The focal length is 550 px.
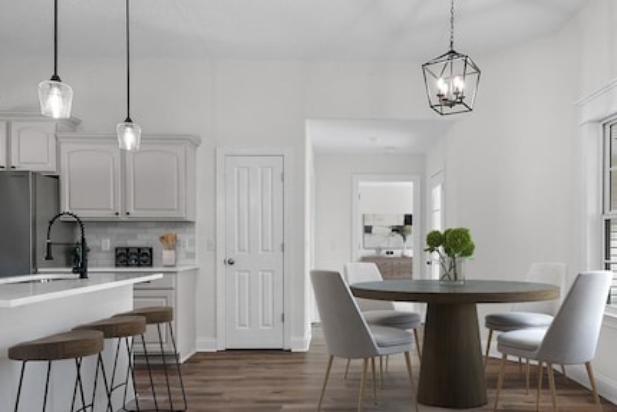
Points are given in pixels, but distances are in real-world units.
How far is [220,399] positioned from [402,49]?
3383 mm

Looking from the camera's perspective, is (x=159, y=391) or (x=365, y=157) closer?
(x=159, y=391)

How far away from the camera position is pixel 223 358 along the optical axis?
16.5ft

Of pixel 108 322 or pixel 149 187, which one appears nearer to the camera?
pixel 108 322

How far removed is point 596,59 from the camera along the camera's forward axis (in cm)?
394

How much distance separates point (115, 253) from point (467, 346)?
3480 millimetres

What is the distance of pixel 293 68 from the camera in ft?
17.9

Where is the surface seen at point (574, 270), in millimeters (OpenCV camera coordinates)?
(2084, 504, 4138)

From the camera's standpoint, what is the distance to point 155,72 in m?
5.53

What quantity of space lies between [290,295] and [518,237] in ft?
7.30

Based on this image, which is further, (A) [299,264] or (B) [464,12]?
(A) [299,264]

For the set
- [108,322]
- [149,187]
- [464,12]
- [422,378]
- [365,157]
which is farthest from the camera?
[365,157]

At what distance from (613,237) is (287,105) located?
3.15 m

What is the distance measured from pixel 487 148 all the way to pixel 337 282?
111 inches

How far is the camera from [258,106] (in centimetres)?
549

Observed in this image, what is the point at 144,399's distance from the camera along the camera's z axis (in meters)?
3.75

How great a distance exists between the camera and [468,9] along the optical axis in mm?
4189

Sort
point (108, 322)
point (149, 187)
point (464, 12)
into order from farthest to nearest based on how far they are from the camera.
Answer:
point (149, 187) > point (464, 12) > point (108, 322)

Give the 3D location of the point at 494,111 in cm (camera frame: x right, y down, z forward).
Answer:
(175, -89, 509)

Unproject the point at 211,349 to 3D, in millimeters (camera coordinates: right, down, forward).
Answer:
(-936, 1398, 5357)

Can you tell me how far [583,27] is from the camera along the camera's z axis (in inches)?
163

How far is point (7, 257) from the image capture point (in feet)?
15.2

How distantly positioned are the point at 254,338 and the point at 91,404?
2428 mm
